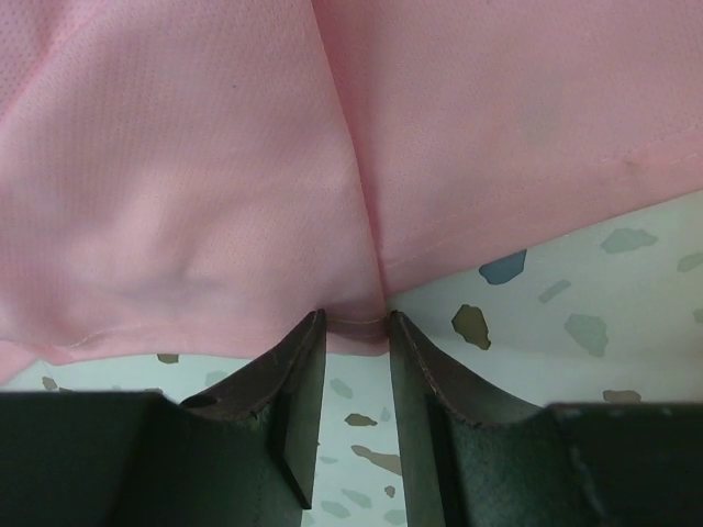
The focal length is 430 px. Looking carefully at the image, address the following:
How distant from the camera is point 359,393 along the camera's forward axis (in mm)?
173

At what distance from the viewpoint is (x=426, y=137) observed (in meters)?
0.119

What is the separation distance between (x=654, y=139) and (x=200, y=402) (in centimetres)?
12.1

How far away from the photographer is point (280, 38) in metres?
0.092

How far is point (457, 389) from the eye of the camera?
8.1 cm

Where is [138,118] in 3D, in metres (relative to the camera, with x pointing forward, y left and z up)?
(0.104, 0.054, 0.037)

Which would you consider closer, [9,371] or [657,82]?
[657,82]

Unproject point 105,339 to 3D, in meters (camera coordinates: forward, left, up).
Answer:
(0.175, 0.104, -0.028)

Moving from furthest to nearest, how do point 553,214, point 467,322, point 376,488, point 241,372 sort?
1. point 376,488
2. point 467,322
3. point 553,214
4. point 241,372

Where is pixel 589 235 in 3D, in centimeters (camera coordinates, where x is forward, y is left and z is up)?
(12.4, -6.6, 1.0)

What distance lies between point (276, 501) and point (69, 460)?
1.89 inches

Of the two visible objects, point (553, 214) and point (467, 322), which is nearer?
point (553, 214)

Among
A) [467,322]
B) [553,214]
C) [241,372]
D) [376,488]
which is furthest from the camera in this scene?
[376,488]

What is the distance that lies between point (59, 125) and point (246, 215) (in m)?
0.050

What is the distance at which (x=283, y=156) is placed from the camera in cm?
11.5

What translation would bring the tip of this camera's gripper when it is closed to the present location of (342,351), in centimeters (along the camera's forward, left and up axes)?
(1.3, 0.5, -1.3)

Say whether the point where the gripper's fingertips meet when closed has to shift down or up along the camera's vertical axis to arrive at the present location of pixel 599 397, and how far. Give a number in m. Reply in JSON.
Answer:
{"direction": "down", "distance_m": 0.027}

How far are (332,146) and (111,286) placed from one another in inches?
3.69

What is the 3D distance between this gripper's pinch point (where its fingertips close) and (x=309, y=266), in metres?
0.027

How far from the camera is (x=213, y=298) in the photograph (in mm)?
150

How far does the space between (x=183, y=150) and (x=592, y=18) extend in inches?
4.13

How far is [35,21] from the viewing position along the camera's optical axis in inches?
3.67

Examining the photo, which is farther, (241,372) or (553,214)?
(553,214)

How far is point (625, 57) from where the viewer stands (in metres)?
0.101

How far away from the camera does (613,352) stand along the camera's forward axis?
0.140 meters

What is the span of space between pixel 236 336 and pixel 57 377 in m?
0.115

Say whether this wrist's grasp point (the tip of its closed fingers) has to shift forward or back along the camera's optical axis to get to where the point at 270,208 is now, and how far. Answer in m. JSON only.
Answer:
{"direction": "back", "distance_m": 0.023}
